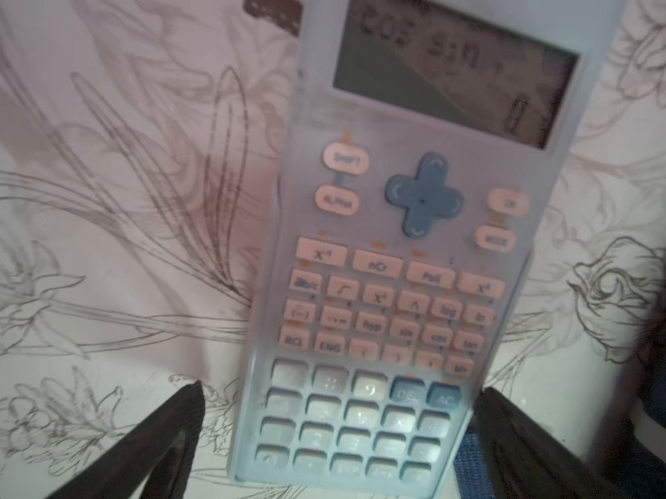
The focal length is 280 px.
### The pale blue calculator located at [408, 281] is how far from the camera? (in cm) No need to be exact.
8

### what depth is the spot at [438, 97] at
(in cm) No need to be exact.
7

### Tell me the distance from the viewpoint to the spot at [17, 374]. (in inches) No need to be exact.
4

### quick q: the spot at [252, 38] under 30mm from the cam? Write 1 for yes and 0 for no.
0

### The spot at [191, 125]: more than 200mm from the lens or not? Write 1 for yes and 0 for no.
0

